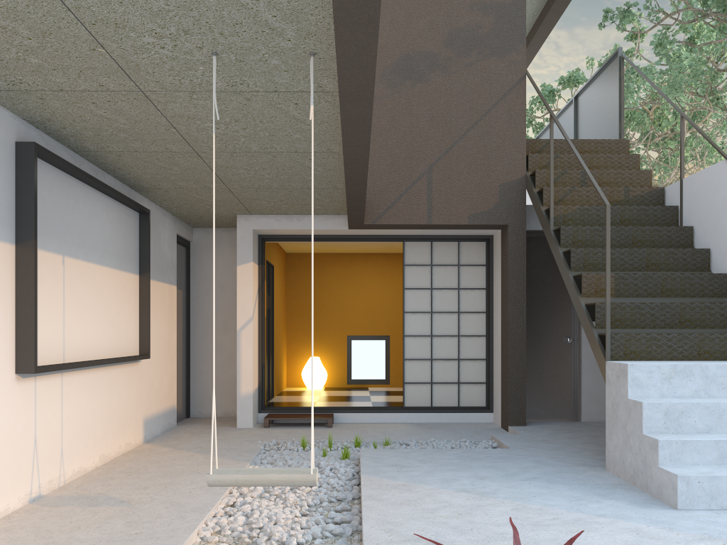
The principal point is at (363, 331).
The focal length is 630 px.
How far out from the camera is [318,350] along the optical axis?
9.60 metres

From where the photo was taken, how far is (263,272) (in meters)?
6.87

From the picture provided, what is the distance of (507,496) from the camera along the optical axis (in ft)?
11.6

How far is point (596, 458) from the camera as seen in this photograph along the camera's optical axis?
180 inches

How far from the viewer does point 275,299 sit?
8.29 metres

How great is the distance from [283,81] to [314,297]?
6.64 metres

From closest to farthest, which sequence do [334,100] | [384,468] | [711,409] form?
[334,100] → [711,409] → [384,468]

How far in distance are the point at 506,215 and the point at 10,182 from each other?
14.2 feet

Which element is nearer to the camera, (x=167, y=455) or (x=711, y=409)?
(x=711, y=409)

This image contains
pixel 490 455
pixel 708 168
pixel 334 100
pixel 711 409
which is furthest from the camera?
pixel 708 168

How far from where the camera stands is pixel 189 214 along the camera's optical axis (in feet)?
21.0

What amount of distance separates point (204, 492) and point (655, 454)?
2648 millimetres

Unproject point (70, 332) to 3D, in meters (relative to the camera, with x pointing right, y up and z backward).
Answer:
(-1.91, 0.00, -4.09)

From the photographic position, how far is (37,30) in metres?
2.49

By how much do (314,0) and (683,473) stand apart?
288cm

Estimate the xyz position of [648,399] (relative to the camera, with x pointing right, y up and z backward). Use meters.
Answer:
(1.71, -0.41, -3.77)

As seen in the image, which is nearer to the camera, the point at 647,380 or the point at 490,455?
the point at 647,380

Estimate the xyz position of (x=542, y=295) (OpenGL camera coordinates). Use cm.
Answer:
(188, 38, -657)

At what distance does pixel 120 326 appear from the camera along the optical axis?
4949 millimetres

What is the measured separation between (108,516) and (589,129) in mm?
6804

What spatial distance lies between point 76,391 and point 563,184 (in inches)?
179

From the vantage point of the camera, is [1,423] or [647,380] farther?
[647,380]

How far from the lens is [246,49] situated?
266 cm
